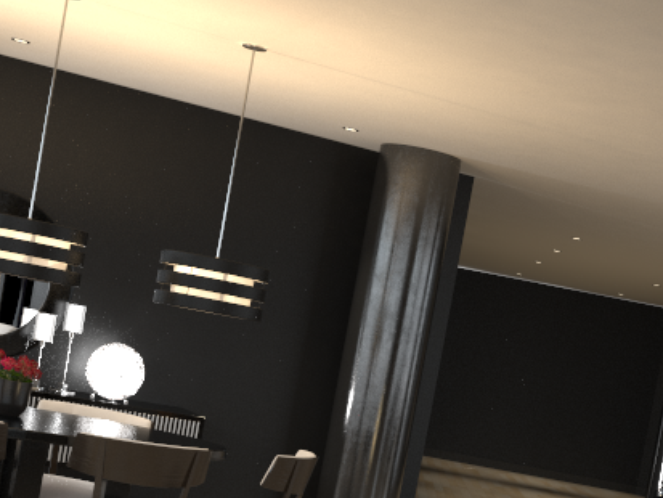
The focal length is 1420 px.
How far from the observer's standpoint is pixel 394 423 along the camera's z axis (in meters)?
9.36

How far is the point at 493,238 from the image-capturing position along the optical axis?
14.8 metres

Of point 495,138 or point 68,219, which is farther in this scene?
point 68,219

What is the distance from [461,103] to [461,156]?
1910 mm

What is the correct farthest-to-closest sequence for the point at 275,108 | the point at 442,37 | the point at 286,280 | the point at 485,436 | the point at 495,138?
the point at 485,436 > the point at 286,280 > the point at 275,108 > the point at 495,138 > the point at 442,37

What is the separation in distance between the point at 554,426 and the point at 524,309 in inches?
68.4

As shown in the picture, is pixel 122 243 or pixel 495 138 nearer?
pixel 495 138

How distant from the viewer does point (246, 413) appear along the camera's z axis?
9.74 metres

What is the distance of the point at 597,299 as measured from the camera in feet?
66.1

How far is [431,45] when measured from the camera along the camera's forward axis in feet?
20.9

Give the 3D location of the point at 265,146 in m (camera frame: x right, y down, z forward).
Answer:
(-0.43, -0.67, 9.79)

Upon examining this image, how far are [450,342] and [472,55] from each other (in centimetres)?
1403

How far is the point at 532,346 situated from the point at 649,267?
18.9ft

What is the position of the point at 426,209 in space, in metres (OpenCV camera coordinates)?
(0.62, -0.26, 9.43)

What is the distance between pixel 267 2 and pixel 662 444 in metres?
2.60

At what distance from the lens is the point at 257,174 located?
9.77 m

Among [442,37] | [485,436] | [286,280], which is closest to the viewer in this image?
[442,37]

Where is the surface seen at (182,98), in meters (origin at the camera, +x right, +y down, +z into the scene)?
(-0.94, -0.94, 9.52)

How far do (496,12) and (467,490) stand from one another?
10870 mm

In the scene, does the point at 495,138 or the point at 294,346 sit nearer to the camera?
the point at 495,138

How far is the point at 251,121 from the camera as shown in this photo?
9756 mm

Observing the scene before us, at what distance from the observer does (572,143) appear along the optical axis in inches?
318

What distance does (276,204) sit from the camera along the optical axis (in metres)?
9.82
